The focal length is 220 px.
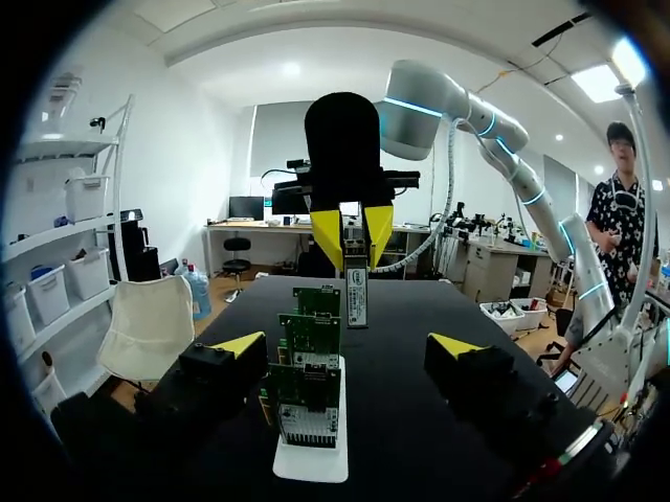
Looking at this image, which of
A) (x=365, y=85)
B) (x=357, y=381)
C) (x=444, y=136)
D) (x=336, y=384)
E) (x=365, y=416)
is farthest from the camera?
(x=444, y=136)

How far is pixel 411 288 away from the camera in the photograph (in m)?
0.69

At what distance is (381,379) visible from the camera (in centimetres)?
30.8

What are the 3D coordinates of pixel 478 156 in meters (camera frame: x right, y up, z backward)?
(2.043, 1.524, -2.669)

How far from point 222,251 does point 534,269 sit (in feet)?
12.99

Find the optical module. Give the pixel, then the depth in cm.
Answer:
(356,283), 13.3 cm

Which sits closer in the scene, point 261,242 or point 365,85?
point 365,85

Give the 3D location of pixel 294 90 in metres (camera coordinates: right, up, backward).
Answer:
(-0.682, 2.233, -2.299)

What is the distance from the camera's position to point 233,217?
297.5 cm

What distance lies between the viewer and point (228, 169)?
9.281 feet

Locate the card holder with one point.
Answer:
(311, 460)

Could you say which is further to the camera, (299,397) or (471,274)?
(471,274)

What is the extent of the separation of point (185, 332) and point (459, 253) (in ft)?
8.36

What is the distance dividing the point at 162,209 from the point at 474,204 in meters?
4.00

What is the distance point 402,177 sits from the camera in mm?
201

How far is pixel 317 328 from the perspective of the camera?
0.21m

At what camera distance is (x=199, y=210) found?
2288mm

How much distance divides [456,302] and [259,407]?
22.64 inches

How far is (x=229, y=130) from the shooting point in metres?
2.61
